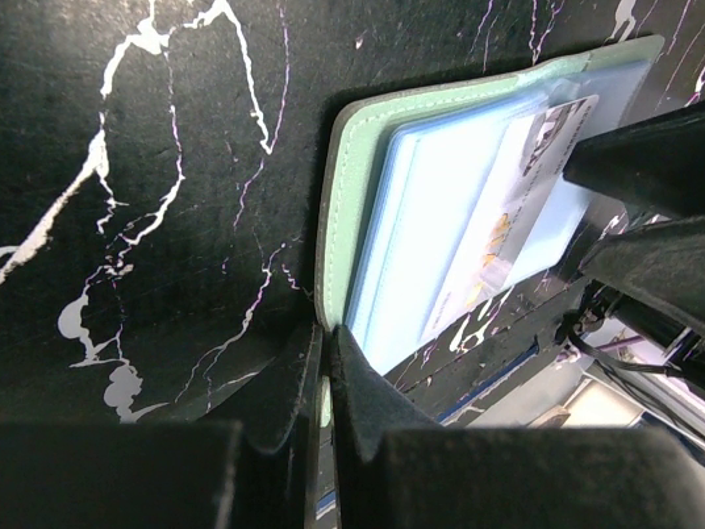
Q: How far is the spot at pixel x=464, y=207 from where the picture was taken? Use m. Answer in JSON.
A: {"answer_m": 0.148}
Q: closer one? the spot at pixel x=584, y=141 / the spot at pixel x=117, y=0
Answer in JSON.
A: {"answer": "spot at pixel x=117, y=0"}
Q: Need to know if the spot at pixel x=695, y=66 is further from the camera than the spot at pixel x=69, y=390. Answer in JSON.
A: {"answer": true}
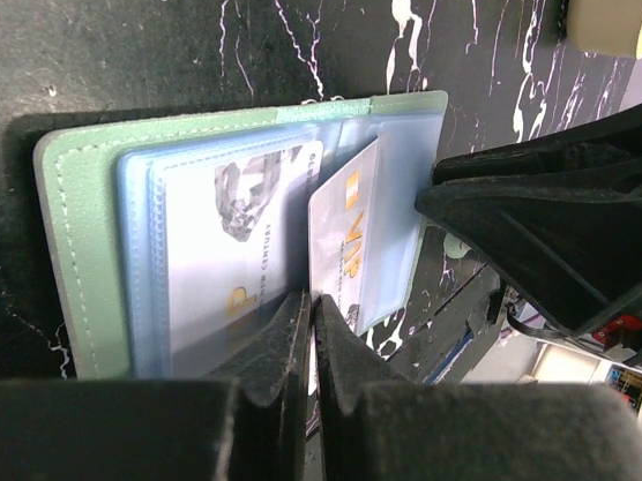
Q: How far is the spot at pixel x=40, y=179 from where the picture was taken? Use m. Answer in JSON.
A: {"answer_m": 0.077}
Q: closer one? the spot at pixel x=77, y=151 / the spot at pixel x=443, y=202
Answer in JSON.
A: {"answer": "spot at pixel x=77, y=151"}
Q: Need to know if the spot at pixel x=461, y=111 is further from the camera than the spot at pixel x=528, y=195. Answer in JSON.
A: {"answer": true}
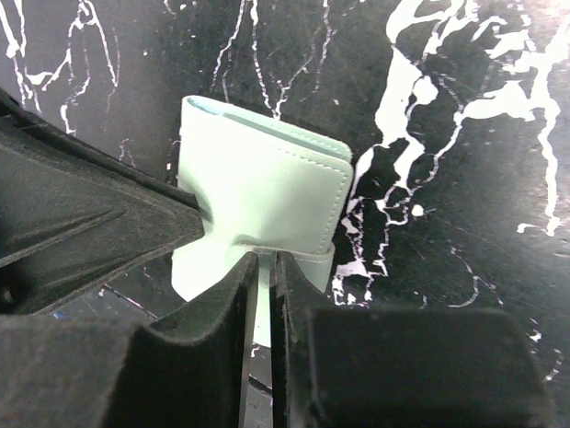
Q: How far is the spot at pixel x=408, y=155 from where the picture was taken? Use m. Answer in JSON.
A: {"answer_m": 0.131}
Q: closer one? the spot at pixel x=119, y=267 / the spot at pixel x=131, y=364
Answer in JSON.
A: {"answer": "spot at pixel x=131, y=364"}
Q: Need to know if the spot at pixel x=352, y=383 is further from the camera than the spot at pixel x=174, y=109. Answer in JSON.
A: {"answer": false}
